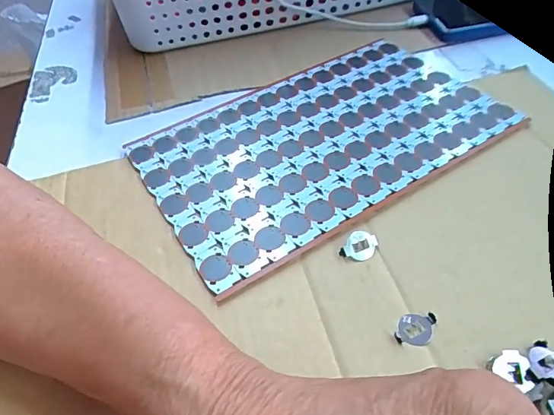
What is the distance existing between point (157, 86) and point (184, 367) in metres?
0.306

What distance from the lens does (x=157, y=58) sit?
405mm

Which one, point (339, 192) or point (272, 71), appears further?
point (272, 71)

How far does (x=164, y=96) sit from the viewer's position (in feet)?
1.193

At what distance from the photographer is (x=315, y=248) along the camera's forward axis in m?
0.248

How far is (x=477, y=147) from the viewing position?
295 millimetres

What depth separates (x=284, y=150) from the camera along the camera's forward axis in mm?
306

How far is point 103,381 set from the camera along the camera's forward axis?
149 mm

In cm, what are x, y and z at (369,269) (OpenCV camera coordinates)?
(5.2, 3.5, 23.9)

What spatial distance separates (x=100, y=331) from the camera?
0.150m

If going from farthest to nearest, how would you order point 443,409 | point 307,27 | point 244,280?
point 307,27, point 244,280, point 443,409

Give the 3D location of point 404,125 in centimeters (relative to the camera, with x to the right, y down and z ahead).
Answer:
(9.4, -6.1, 31.6)

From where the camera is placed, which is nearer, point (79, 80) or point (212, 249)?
point (212, 249)

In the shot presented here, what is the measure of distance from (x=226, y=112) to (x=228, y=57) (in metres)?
0.114

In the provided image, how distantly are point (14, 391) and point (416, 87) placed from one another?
0.333m

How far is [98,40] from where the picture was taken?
435mm

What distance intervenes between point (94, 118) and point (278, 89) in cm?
15.5

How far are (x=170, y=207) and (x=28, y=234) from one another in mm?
98

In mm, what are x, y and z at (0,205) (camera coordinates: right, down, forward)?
(-127, -1, 197)

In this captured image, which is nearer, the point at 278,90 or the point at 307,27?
the point at 278,90

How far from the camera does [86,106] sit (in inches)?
14.49

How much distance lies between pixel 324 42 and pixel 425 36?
97 millimetres

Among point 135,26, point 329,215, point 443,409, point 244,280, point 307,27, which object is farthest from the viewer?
point 307,27
